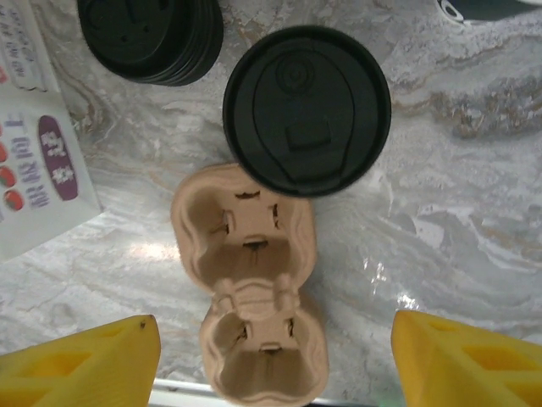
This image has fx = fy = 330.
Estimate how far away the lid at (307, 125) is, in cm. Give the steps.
Physical size ≈ 8.3 cm
Edges: (307, 26), (307, 196)
Size in pixels = 196 - 26 = 170 px
Distance = focal length * physical size / size in pixels = 330 * 8.3 / 170 = 16.1 cm
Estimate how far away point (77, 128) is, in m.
0.304
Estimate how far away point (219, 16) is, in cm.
25.8
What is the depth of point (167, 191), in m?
0.312
